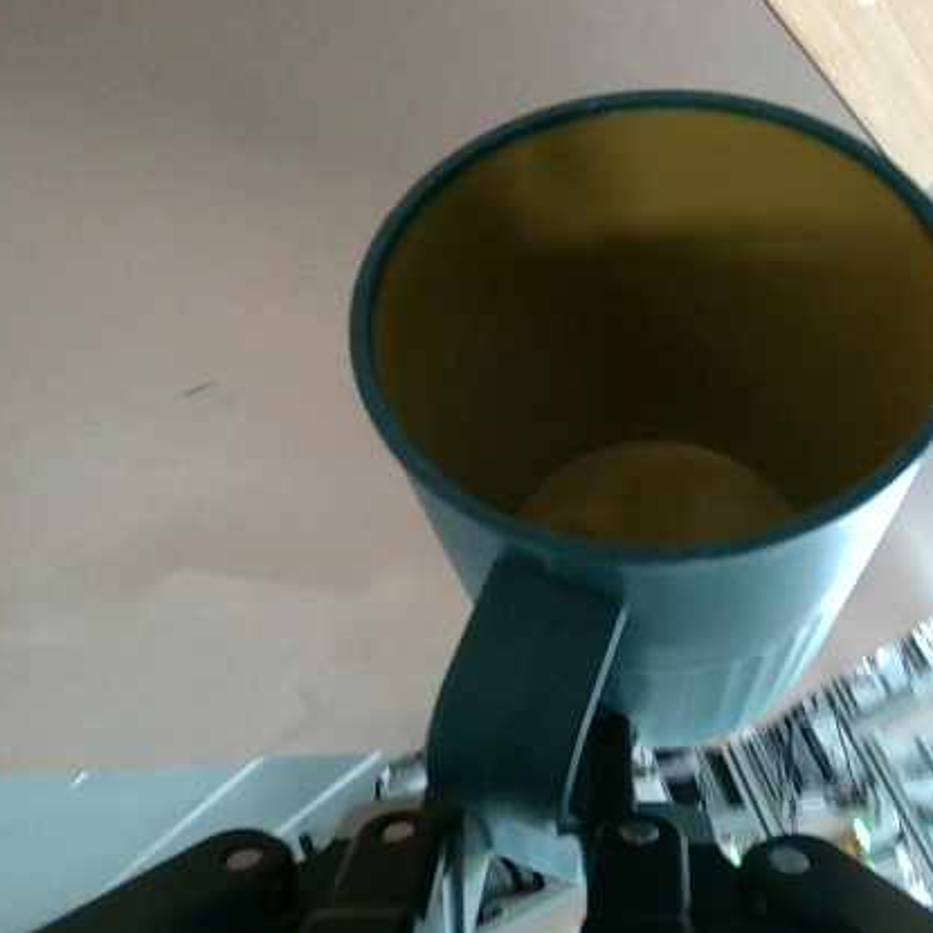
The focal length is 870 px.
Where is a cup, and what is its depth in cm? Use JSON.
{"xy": [668, 369], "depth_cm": 18.4}
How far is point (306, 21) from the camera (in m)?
0.363
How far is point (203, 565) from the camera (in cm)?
63.7
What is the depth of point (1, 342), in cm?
43.2
